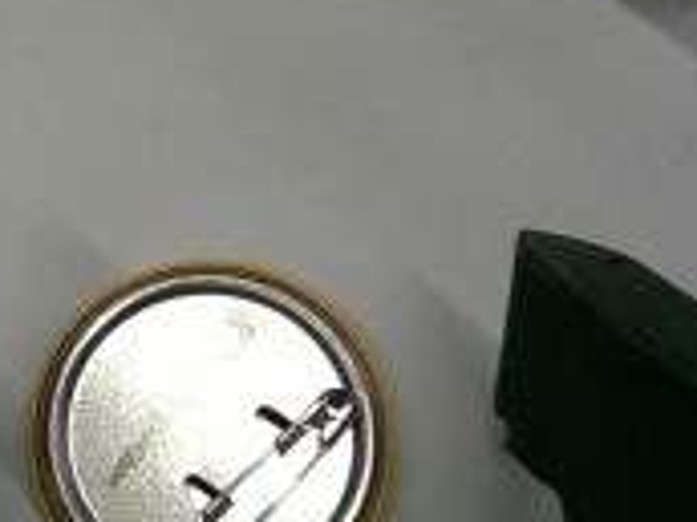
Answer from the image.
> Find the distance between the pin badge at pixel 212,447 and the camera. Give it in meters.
0.107 meters from the camera.
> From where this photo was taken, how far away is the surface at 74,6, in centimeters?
Looks like 13.2 centimeters.
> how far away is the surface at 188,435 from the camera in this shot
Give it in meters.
Close to 0.107 meters.
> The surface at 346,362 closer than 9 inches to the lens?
Yes
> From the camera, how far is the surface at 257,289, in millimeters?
Close to 115 millimeters.
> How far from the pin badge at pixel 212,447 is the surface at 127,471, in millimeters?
~11 millimeters
